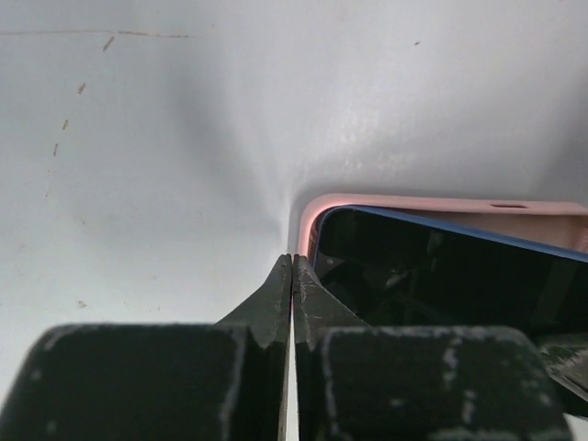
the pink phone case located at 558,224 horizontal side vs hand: right
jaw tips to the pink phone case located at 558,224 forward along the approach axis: 3.2cm
